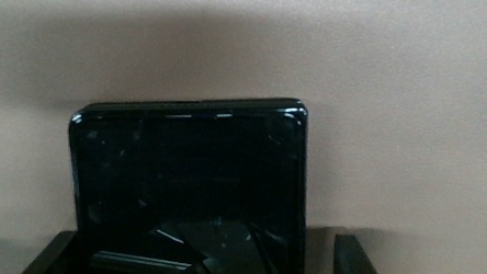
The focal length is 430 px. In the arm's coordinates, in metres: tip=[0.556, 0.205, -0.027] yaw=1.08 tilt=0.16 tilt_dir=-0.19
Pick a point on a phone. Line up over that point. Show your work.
Phone: pixel (190, 216)
Going straight down, the gripper lands at: (209, 244)
Gap right in the image ~ -0.004 m
Gap up in the image ~ 0.029 m
Image right, in the arm's axes = (cos(yaw), sin(yaw)) = (cos(1.08), sin(1.08)) = (0.471, 0.882)
Image up, in the arm's axes = (-sin(yaw), cos(yaw)) = (-0.882, 0.471)
Move = gap right * image right + gap up * image up = -0.004 * (0.471, 0.882) + 0.029 * (-0.882, 0.471) = (-0.027, 0.010) m
New position = tip + move = (0.556, 0.205) + (-0.027, 0.010) = (0.529, 0.215) m
Length of the move = sqrt((-0.027)**2 + 0.010**2) = 0.029 m
Lined up already (within 0.02 m)? 0.029 >= 0.02, so no
